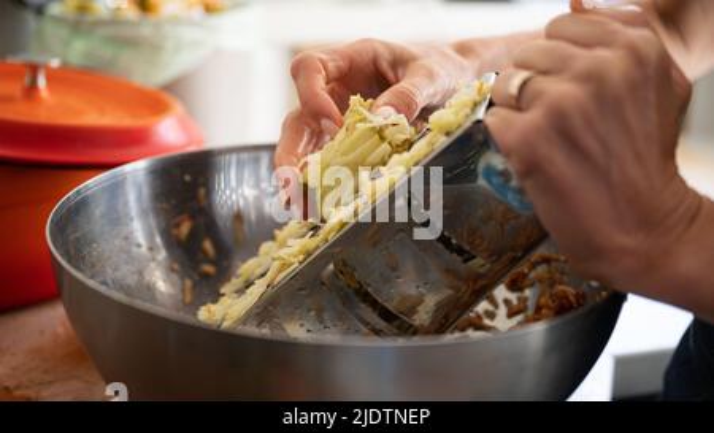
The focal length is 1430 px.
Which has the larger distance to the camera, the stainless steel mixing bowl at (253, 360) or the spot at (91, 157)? The spot at (91, 157)
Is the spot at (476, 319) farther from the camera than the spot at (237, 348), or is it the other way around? The spot at (476, 319)
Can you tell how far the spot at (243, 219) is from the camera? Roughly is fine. Around 1070 mm
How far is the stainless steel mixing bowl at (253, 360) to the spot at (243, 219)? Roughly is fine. Around 332 mm
